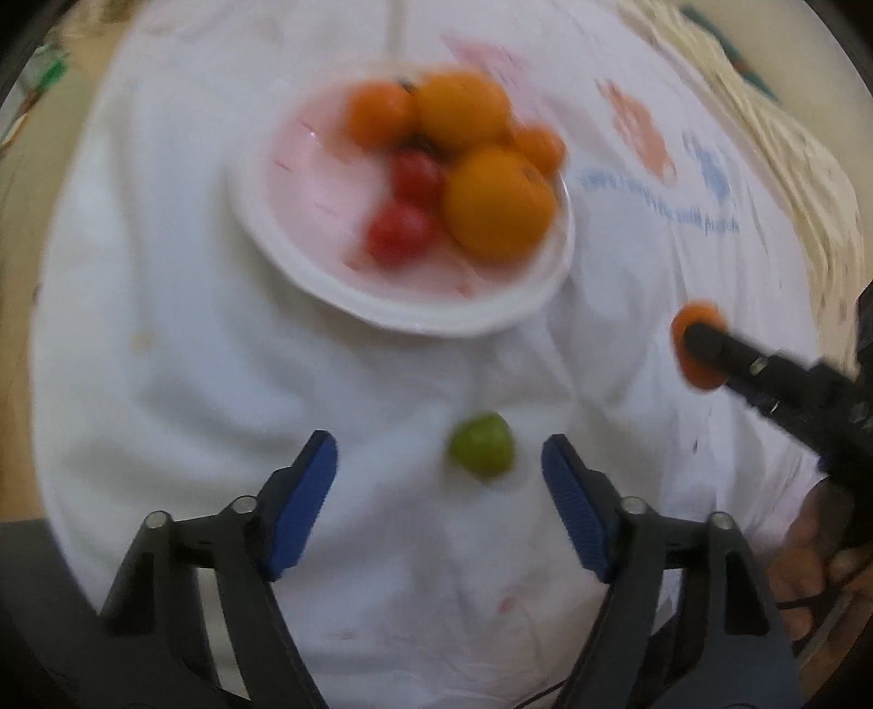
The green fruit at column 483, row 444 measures 3.0 cm across.
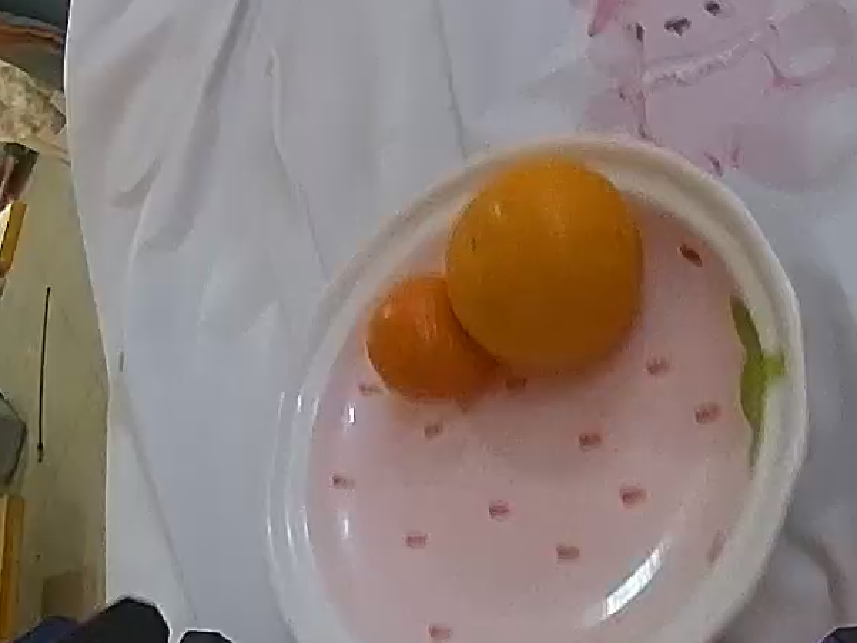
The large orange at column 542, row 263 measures 6.0 cm across.
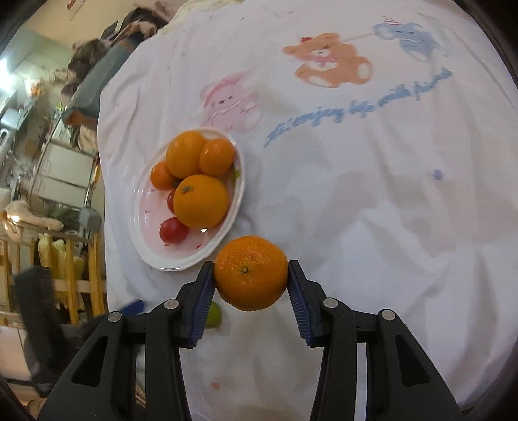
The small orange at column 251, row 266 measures 4.1 cm across.
